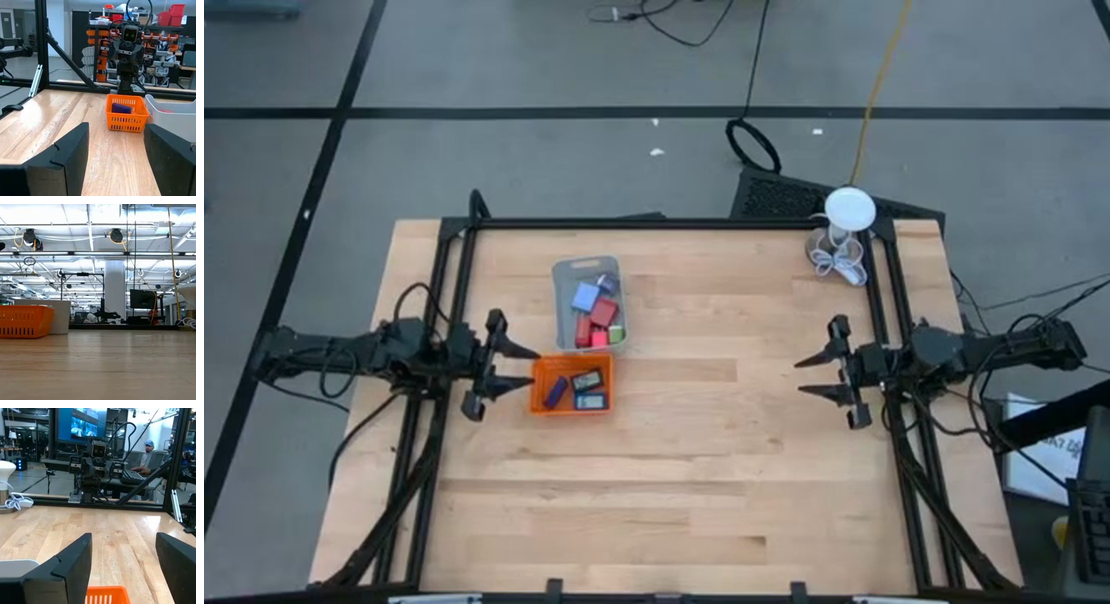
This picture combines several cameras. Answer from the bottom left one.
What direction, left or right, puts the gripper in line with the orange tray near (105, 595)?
The answer is left.
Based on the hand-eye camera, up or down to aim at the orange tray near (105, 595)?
Go down.
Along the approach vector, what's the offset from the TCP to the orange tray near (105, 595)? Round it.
Roughly 11 cm ahead of the tips.
